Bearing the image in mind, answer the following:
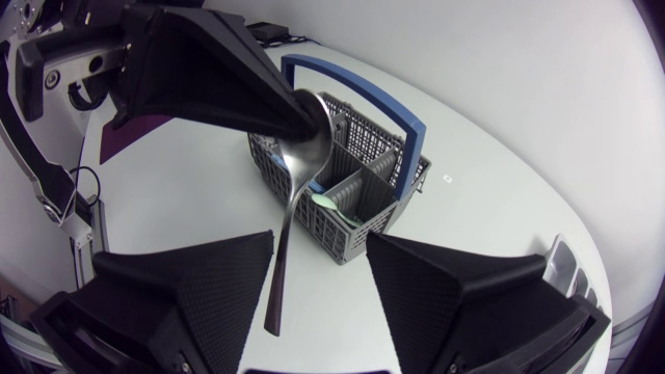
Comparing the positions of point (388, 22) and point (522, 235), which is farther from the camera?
point (388, 22)

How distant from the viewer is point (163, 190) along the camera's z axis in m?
0.387

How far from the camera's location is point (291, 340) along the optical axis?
0.244m

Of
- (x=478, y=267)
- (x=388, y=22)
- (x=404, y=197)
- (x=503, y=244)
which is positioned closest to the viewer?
(x=478, y=267)

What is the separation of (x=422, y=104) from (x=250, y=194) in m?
0.501

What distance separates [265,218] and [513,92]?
637mm

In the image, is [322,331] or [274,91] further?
[322,331]

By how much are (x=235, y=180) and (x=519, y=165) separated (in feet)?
2.181

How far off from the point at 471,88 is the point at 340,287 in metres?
0.591

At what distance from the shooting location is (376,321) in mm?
261

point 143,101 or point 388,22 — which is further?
point 388,22

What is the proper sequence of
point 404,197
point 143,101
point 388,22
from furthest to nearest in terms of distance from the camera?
point 388,22 > point 404,197 > point 143,101

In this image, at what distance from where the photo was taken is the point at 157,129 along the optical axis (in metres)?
0.513

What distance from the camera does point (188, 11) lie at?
0.063 m

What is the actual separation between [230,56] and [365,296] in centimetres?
30.8

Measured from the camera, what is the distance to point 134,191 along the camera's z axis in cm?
38.1

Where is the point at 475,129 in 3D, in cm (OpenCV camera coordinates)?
(41.2, -12.4, 53.6)

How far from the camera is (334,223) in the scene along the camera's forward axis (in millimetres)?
234

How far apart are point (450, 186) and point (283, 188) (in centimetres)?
31.3

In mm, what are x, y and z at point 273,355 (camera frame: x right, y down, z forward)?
(-62, 227, 228)

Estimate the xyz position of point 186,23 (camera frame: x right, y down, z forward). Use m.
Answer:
(-0.050, -0.055, 0.062)

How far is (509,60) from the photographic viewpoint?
38.7cm

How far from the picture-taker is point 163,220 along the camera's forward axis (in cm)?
34.5
